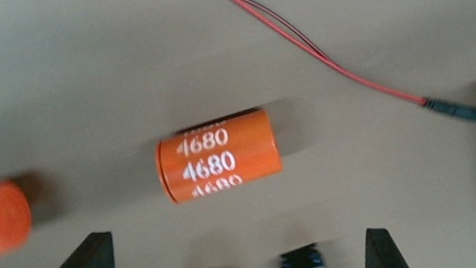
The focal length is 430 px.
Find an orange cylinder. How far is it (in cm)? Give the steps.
Location: (211, 159)
Edges: (158, 175), (274, 138)
Size in pixels = √((274 - 158)² + (175 - 138)²) = 122 px
Physical size ≈ 7.9 cm
Distance = focal length · physical size / size in pixels = 430 · 7.9 / 122 = 27.8 cm
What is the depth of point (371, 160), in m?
0.34
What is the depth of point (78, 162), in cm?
31.6
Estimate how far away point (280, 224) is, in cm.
34.8
